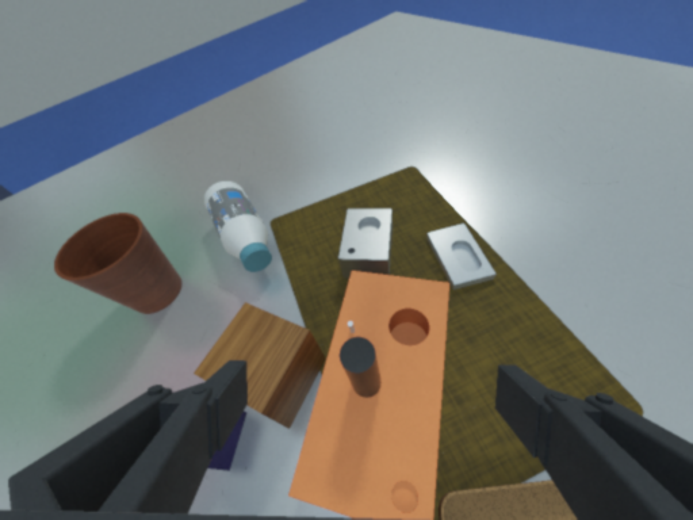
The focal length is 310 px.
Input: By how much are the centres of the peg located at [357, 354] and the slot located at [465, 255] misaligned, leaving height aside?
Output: 6.2 inches.
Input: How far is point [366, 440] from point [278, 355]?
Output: 3.2 inches.
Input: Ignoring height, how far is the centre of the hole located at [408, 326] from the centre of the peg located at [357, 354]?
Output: 2.1 inches.
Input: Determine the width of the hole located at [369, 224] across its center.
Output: 0.9 inches.
